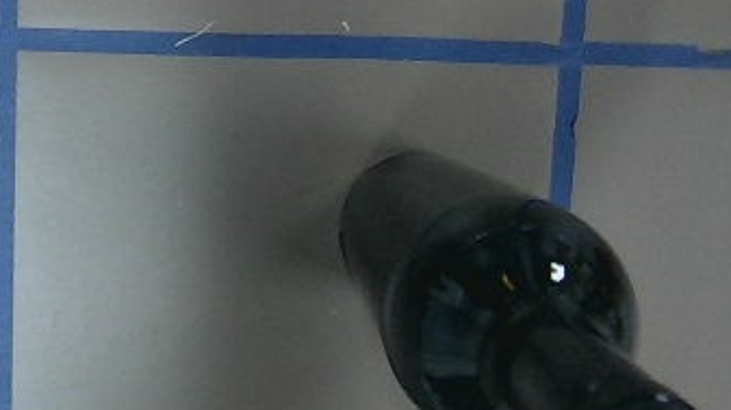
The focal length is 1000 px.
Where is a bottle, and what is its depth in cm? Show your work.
Pixel: (502, 300)
Endpoints: (420, 407), (631, 292)
Size in pixels = √((631 - 420)² + (407 - 292)²) = 240 px
True size ≈ 6.6 cm
Depth = focal length · true size / size in pixels = 1000 · 6.6 / 240 = 27.5 cm
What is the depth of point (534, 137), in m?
0.433
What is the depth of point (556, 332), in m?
0.240
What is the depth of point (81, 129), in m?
0.430
